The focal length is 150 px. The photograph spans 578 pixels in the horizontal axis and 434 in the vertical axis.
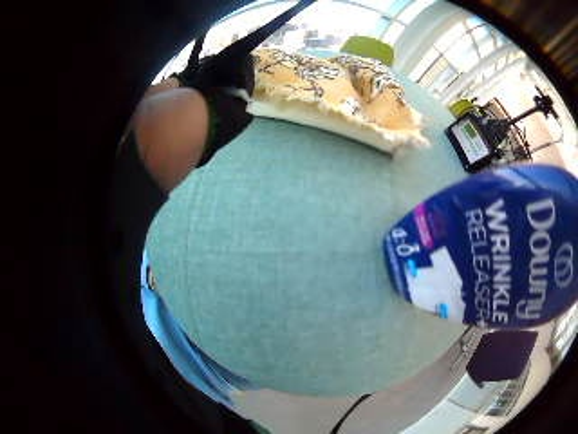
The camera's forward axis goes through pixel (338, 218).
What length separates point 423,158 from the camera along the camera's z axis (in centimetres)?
20.0

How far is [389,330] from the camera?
11.9 centimetres

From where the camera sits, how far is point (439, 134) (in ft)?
0.835

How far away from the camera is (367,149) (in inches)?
6.83

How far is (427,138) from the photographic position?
0.227 m

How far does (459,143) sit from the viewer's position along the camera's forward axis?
0.806ft
